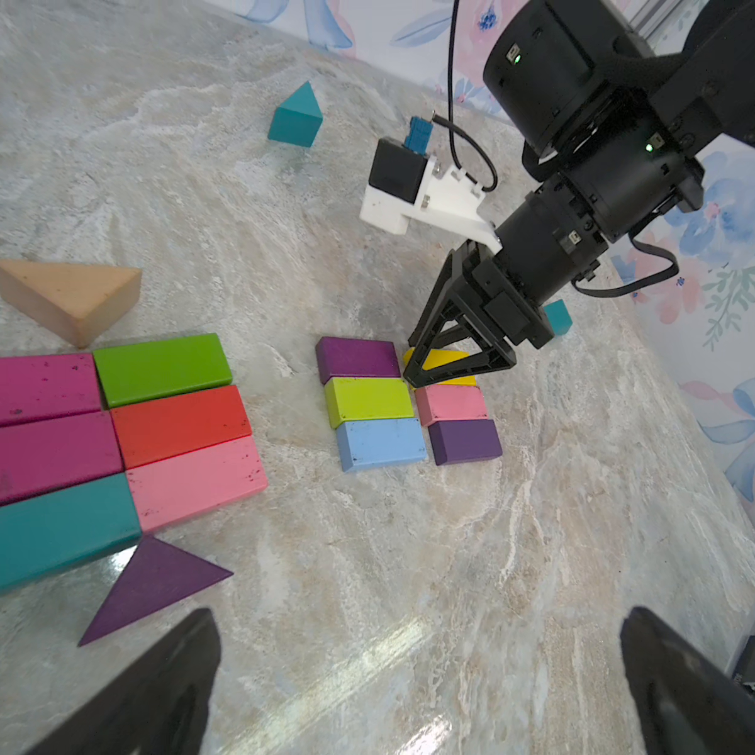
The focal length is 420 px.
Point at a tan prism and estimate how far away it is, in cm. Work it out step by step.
Pixel: (69, 294)
Edges: (62, 338), (66, 263)
Apparent size = √((66 - 62)² + (338 - 263)²) = 75 px
Actual size ≈ 3.5 cm
Distance from the camera = focal length × actual size / apparent size = 420 × 3.5 / 75 = 19.6 cm
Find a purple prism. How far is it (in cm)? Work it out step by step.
Pixel: (148, 586)
Edges: (131, 556), (157, 611)
Apparent size = √((157 - 131)² + (611 - 556)²) = 61 px
Actual size ≈ 2.4 cm
Distance from the camera = focal length × actual size / apparent size = 420 × 2.4 / 61 = 16.5 cm
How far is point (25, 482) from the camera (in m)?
0.176
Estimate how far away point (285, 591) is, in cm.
22.9
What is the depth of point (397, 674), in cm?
24.6
